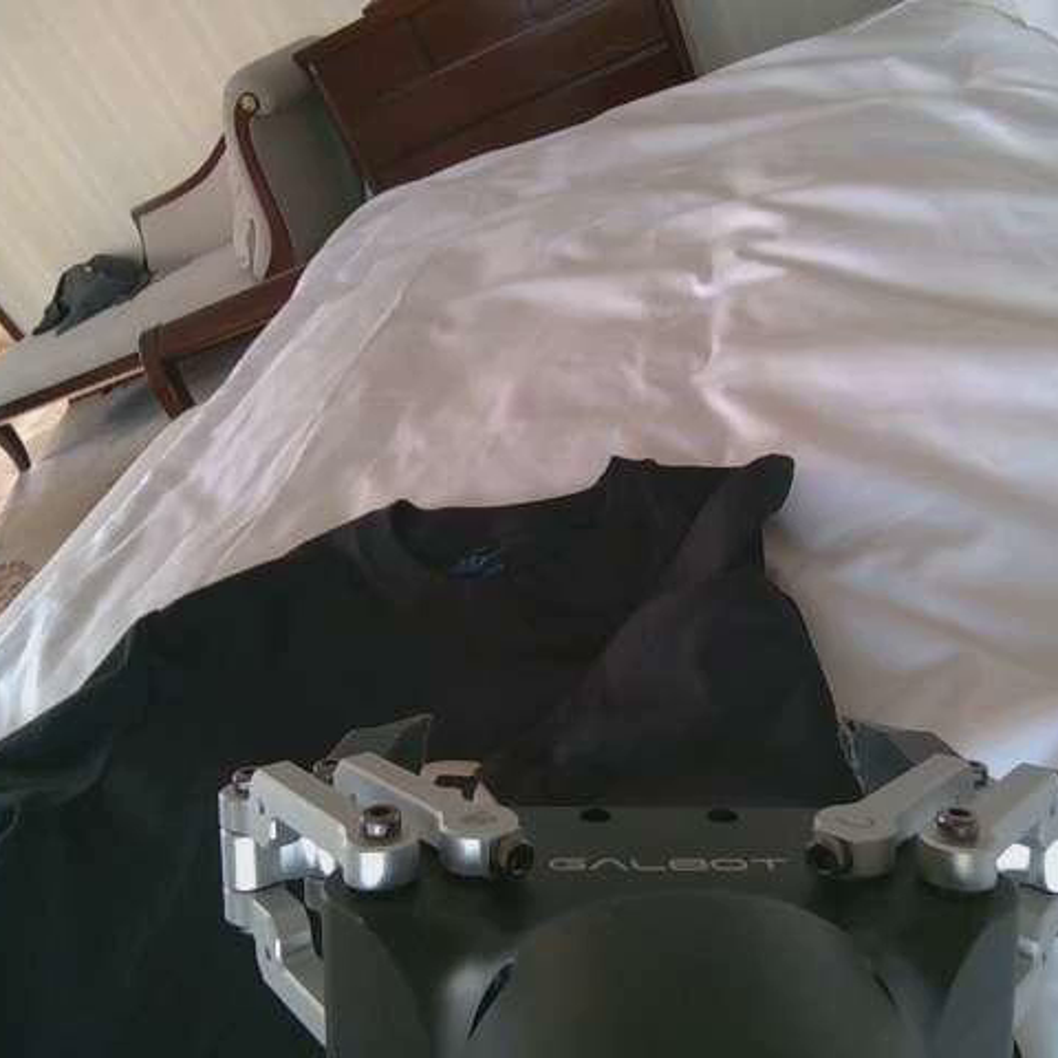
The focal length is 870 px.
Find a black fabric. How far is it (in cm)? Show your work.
Pixel: (104, 281)
Edges: (45, 311), (135, 263)
Size in pixels = √((135 - 45)² + (311 - 263)²) = 102 px
True size ≈ 41.2 cm
Depth = focal length · true size / size in pixels = 870 · 41.2 / 102 = 351.4 cm
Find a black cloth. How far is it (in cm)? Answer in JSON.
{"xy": [598, 644], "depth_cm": 45.0}
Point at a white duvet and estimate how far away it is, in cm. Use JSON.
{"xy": [918, 252], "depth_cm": 60.2}
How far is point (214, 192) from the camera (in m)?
3.37
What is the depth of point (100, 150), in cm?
343.1
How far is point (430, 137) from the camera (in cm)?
282.7
